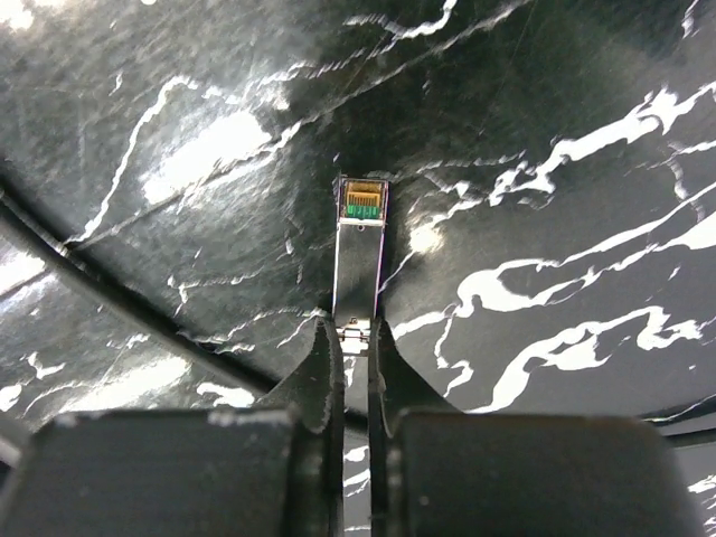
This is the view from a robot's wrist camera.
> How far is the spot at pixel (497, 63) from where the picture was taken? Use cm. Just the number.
11.4
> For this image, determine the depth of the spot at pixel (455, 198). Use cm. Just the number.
13.1
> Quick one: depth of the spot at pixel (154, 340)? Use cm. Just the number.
15.2
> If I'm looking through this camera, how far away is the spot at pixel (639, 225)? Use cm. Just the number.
13.9
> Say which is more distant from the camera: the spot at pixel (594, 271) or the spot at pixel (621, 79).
spot at pixel (594, 271)
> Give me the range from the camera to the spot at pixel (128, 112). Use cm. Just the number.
11.5
